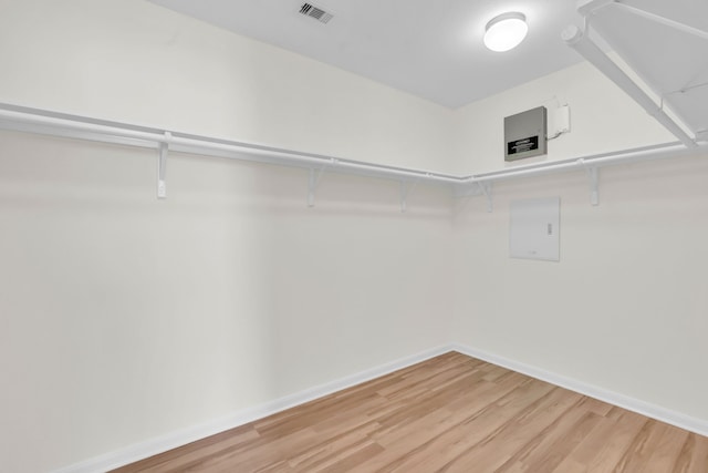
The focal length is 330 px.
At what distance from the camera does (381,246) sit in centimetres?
272

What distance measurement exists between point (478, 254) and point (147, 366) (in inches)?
106

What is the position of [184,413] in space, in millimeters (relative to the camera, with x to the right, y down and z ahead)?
(-951, 991, 1846)

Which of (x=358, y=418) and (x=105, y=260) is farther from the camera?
(x=358, y=418)

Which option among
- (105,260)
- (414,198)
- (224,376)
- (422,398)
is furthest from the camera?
(414,198)

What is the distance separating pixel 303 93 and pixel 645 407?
3065mm

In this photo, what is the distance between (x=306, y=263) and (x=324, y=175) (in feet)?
2.13

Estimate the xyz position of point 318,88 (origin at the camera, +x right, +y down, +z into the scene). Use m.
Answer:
(-0.26, -1.07, 2.38)

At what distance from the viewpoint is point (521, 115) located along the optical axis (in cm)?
274

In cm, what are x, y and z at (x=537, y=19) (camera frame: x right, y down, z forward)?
(106, -126, 191)

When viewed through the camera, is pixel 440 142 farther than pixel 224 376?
Yes

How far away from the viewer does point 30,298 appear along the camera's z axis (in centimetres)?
149

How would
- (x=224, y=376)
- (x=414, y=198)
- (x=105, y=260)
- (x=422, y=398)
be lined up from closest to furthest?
(x=105, y=260) → (x=224, y=376) → (x=422, y=398) → (x=414, y=198)

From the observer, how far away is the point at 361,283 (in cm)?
259

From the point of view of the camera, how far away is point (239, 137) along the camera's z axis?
6.69 ft

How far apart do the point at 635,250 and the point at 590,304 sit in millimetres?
468

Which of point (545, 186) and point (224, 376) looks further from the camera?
point (545, 186)

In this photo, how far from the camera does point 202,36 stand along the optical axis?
1.92 metres

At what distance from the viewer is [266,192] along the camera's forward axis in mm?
2131

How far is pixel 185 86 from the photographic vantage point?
6.12 feet

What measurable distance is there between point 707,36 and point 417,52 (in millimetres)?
1681

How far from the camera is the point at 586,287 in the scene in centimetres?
240

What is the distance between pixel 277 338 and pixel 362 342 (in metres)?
0.74
